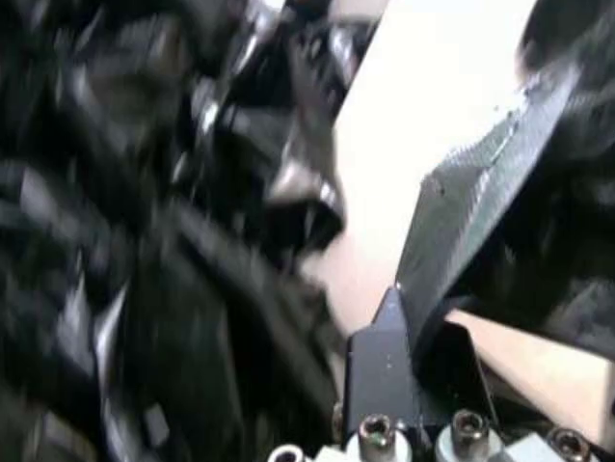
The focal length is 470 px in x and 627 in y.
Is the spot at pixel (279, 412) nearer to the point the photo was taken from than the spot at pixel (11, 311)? no
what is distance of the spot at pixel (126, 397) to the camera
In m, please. 0.418
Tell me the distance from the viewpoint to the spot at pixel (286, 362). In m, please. 0.476
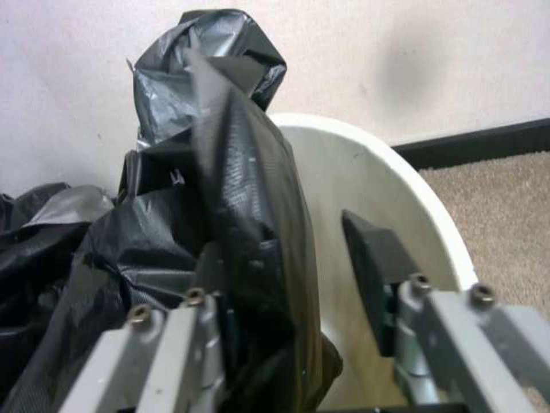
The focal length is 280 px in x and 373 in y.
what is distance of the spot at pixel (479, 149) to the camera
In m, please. 0.511
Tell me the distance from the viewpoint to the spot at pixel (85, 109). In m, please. 0.466
